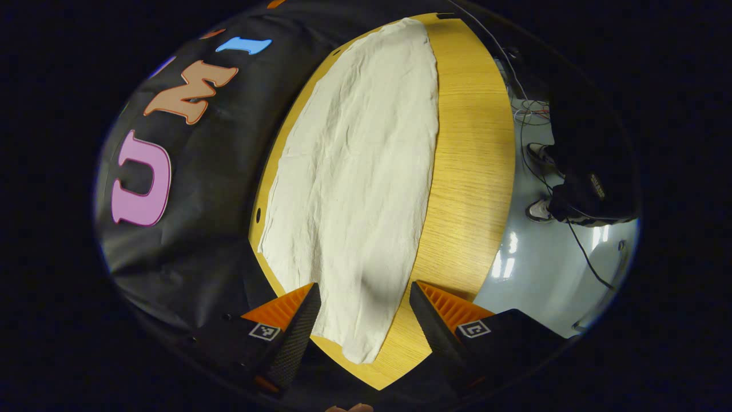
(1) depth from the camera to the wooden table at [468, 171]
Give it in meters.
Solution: Somewhere near 0.118m.
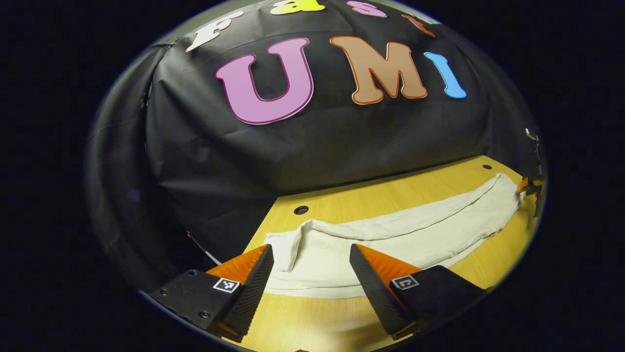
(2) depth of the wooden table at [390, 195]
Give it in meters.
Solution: Somewhere near 0.447m.
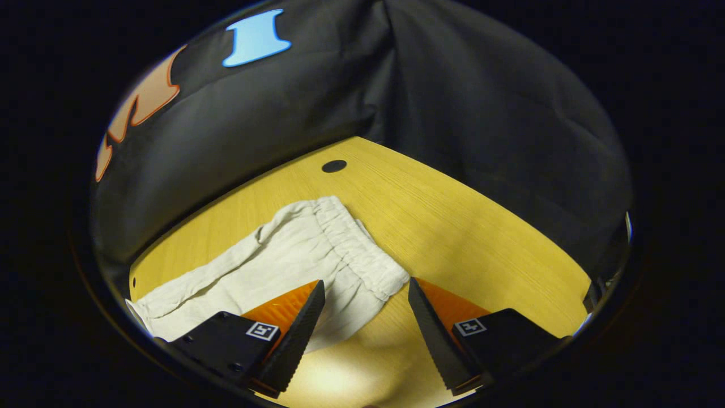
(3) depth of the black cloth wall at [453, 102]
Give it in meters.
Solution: Somewhere near 0.457m.
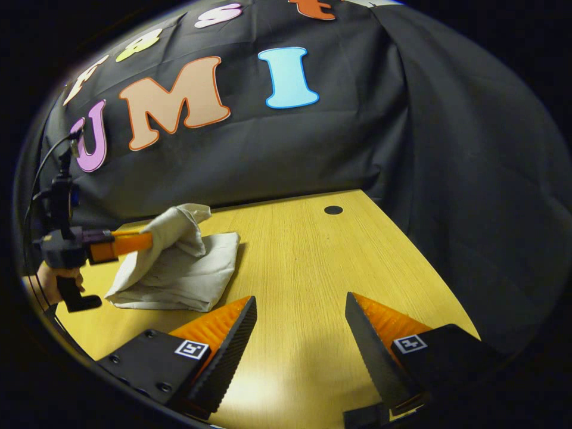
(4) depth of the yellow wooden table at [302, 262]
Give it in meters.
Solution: Somewhere near 0.386m.
